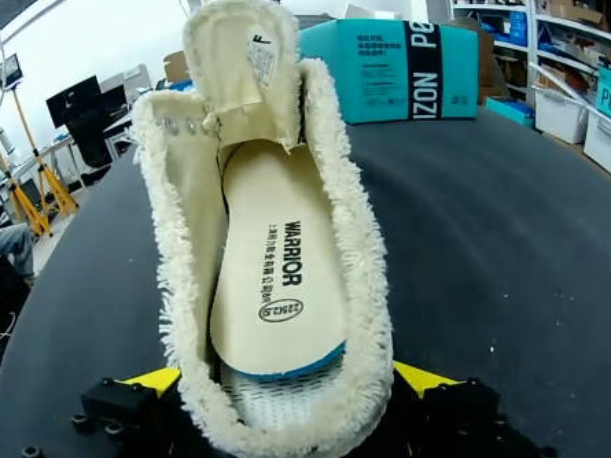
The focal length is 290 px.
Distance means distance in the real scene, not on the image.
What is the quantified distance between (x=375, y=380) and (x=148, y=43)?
3.508 metres

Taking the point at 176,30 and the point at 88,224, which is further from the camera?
the point at 176,30

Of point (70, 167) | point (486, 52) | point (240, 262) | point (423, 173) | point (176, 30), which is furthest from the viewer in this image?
point (70, 167)

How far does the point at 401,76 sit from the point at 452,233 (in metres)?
0.265

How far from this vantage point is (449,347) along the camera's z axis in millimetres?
109

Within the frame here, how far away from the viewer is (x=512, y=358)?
9.7 centimetres

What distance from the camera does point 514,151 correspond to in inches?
11.17

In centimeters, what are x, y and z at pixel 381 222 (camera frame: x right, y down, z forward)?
(5.0, -0.5, 18.7)

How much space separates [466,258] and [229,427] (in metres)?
0.152

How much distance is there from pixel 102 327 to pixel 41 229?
309.6 centimetres

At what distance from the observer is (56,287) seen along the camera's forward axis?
166 mm

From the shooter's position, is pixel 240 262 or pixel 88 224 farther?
pixel 88 224

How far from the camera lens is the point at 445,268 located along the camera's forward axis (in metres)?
0.147

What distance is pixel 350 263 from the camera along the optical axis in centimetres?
8.3

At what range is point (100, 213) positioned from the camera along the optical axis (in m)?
0.257

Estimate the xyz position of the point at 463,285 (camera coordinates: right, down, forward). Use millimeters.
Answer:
(85, 28, 136)

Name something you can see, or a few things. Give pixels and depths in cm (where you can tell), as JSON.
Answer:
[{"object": "cream insole", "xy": [275, 270], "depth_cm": 10.5}, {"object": "tongue", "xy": [242, 45]}]

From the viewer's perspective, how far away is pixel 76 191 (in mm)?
2771
